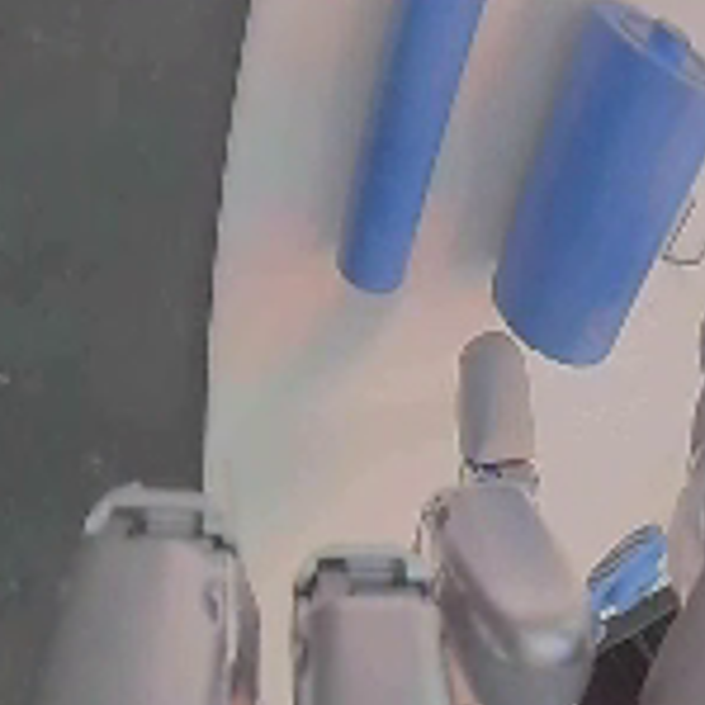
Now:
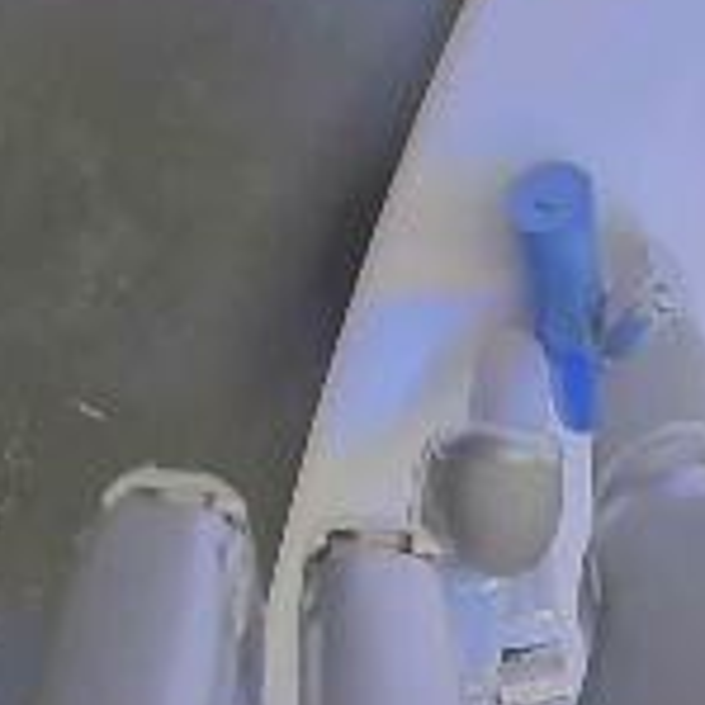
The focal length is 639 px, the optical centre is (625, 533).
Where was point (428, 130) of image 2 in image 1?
[261, 16]
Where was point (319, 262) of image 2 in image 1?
[183, 173]
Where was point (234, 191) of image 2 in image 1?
[89, 124]
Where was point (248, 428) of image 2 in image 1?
[145, 354]
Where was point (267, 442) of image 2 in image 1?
[167, 363]
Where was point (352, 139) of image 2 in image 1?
[192, 45]
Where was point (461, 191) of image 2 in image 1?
[305, 68]
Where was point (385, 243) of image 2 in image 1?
[241, 137]
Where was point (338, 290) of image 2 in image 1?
[206, 197]
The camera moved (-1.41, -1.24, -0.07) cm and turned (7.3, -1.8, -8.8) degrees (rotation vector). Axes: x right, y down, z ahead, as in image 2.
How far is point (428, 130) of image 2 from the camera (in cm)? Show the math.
Match in image 1: (261, 16)
Lens distortion: too large to triangulate
Depth by eye ≈ 8.9 cm
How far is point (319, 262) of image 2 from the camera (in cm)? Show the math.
Match in image 1: (183, 173)
Lens distortion: too large to triangulate
Depth by eye ≈ 9.9 cm
